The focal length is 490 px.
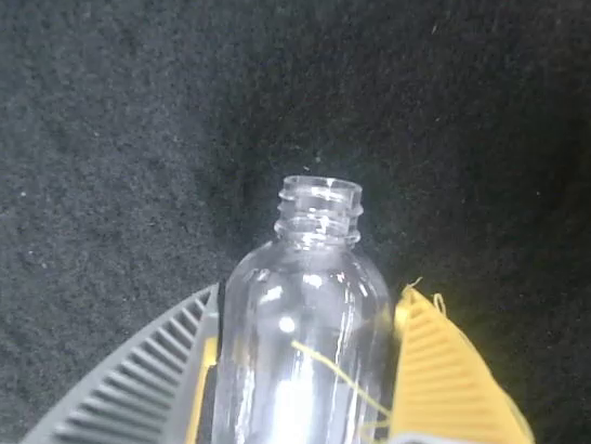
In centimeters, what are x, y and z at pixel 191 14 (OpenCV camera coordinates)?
(-2.6, -5.1, 12.1)

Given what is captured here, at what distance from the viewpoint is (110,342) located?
156mm

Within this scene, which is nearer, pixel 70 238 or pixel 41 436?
pixel 41 436

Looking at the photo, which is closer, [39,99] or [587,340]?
[39,99]

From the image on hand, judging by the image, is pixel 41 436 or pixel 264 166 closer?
pixel 41 436

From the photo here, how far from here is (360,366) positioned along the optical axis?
0.112m

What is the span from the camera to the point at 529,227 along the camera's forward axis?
0.147 m

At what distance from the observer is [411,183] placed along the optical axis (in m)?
0.140

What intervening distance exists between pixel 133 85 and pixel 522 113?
0.336ft

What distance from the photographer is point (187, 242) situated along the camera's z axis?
14.4cm

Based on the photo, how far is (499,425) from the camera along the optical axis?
3.35 inches

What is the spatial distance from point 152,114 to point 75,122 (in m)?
0.021

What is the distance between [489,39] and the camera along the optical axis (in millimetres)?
126

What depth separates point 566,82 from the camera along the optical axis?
0.429ft

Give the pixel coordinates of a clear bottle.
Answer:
(300, 386)

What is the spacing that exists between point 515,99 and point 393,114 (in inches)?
1.26

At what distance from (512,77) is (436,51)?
0.021 metres

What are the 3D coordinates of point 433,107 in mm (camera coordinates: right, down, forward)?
(36, -30, 132)
